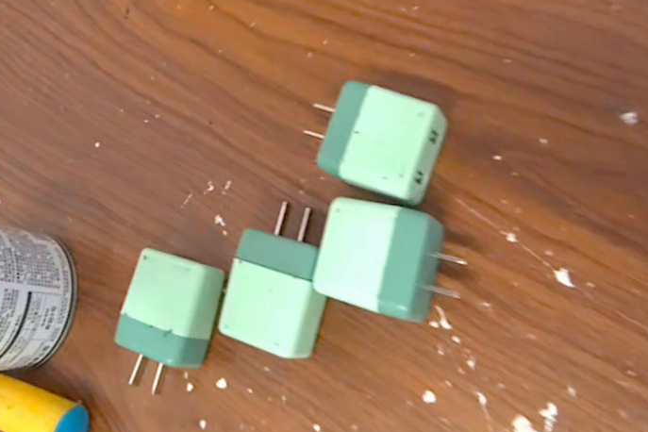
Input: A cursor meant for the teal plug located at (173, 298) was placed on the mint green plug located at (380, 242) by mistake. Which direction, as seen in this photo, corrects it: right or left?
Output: Left
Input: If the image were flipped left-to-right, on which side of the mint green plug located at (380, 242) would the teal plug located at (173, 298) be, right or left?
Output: Right
